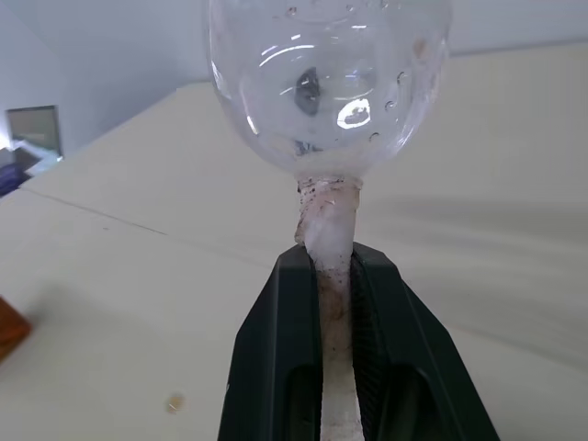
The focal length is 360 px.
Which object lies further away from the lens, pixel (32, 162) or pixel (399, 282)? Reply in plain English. Seen from the camera, of pixel (32, 162) and pixel (399, 282) the further one is pixel (32, 162).
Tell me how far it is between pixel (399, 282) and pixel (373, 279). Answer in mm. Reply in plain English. The estimated distance from pixel (373, 279) to pixel (399, 282) is 5 mm.
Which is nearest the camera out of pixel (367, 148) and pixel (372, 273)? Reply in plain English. Between pixel (367, 148) and pixel (372, 273), the one closer to the camera is pixel (372, 273).
